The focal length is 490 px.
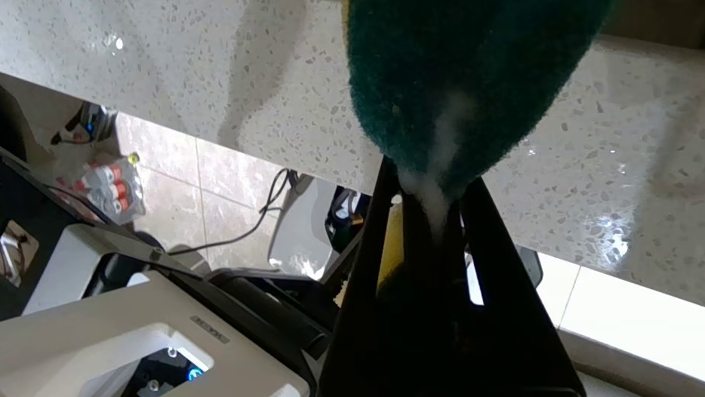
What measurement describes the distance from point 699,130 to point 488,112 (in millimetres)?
140

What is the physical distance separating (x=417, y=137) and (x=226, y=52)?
0.698 feet

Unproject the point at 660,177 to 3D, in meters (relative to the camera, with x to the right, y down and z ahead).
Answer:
(0.127, -0.008, 0.191)

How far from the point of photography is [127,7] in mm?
297

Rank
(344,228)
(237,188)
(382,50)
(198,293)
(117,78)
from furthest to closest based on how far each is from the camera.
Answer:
(237,188) → (344,228) → (198,293) → (117,78) → (382,50)

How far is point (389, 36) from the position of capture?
88 millimetres

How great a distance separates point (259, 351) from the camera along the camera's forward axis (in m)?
0.448

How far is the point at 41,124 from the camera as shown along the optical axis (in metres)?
1.958

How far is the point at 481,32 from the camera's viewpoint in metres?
0.087

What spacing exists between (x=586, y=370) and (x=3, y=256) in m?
1.266

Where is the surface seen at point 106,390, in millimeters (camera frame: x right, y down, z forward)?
(-213, 167, 440)

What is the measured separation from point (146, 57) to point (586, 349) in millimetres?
1269

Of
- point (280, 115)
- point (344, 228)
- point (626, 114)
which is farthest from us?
point (344, 228)

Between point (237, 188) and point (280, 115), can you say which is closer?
point (280, 115)

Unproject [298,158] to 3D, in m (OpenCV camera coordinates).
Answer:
(-0.030, -0.023, 0.282)

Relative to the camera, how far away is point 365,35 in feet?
0.293

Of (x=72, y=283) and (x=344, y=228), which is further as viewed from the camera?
(x=344, y=228)

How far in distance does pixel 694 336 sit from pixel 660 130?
116.5 cm

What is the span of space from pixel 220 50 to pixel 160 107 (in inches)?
2.89

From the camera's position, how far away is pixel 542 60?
0.087 meters

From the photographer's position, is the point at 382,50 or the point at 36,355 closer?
the point at 382,50

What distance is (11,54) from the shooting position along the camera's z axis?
0.382 m

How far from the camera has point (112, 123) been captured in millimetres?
1833
